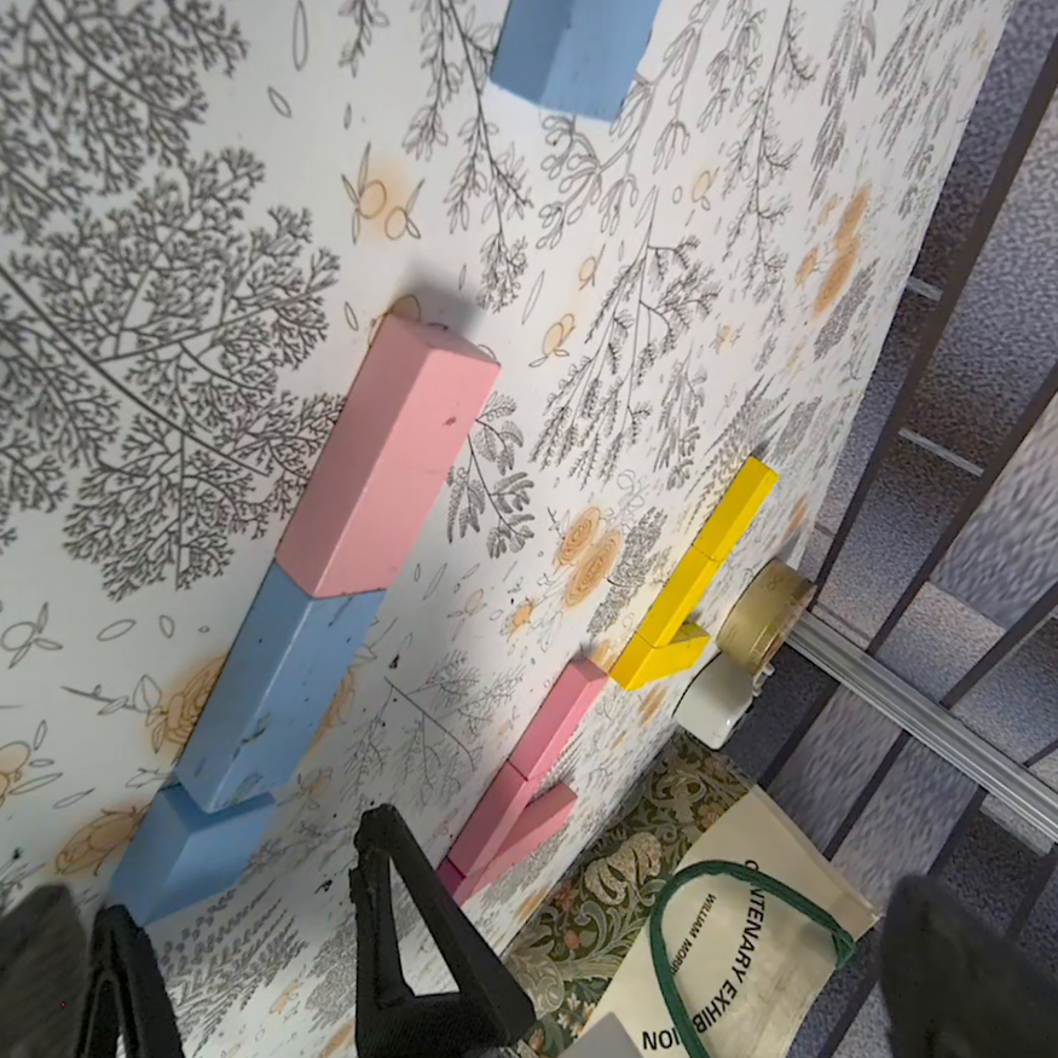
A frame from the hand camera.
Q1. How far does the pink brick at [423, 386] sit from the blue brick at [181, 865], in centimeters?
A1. About 12.4 centimeters.

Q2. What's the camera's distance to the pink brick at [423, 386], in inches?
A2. The pink brick at [423, 386] sits about 6.7 inches away.

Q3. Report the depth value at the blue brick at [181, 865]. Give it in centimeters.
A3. Estimated at 19.6 centimeters.

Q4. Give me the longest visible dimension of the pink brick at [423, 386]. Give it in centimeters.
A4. I make the pink brick at [423, 386] about 6.1 centimeters.

